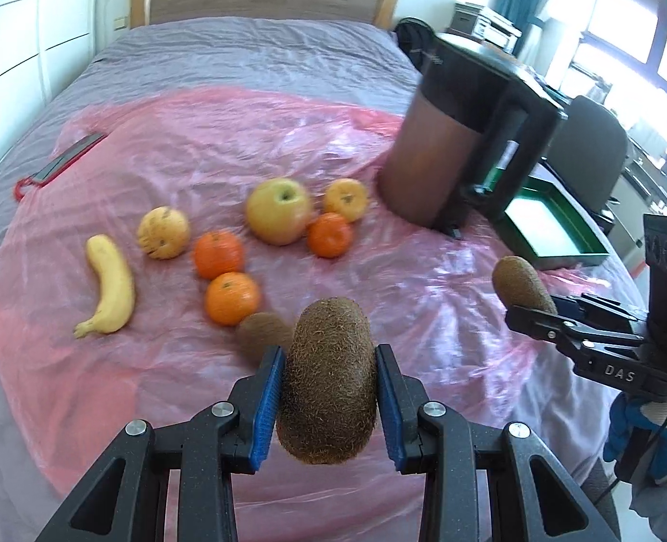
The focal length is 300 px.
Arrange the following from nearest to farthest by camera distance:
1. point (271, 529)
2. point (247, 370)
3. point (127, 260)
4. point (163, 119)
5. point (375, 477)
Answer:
point (271, 529) < point (375, 477) < point (247, 370) < point (127, 260) < point (163, 119)

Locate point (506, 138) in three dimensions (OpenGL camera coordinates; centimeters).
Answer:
(17.8, 13.7, -24.3)

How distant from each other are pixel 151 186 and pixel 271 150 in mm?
164

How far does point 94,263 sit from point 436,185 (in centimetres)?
38.0

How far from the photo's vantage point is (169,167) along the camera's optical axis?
30.9 cm

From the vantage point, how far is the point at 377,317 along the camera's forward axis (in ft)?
0.836

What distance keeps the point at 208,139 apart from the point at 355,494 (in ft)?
1.422

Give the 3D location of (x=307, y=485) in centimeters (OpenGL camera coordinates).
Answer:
(-1.6, -13.8, -15.3)

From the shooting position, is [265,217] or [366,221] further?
[366,221]

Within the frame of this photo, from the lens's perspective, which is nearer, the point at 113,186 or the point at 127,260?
the point at 127,260

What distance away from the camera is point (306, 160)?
1.171 feet

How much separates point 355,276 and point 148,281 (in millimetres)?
199

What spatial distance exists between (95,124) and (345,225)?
0.542m

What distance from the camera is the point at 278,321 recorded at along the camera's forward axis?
0.220 metres

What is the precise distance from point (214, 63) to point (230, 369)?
2.925 feet

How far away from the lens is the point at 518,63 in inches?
51.97

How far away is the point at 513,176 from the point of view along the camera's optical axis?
0.232m

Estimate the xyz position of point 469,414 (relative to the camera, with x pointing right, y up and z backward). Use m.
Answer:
(0.112, -0.116, -0.204)

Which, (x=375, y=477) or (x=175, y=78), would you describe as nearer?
(x=375, y=477)

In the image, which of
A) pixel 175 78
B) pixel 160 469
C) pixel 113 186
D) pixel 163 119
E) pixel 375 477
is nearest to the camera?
pixel 160 469

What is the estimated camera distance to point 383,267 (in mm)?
294

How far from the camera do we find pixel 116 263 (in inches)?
8.63

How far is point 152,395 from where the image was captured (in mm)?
166
